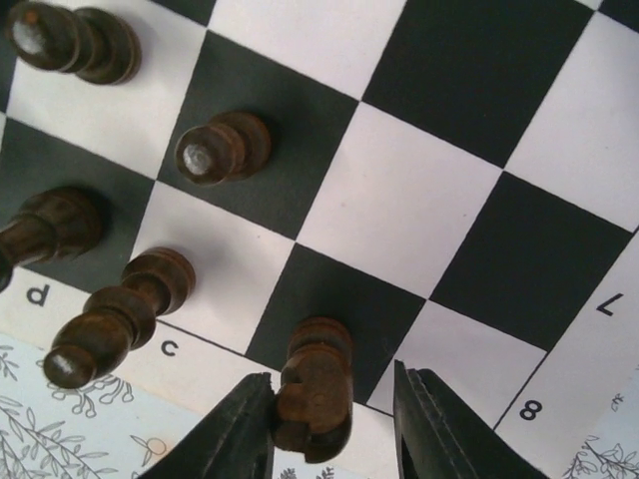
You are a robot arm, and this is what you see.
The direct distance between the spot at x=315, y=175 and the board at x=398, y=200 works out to 0.8 inches.
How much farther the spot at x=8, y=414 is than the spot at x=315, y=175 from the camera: 1.2 inches.
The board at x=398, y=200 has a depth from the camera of 4.1 inches.
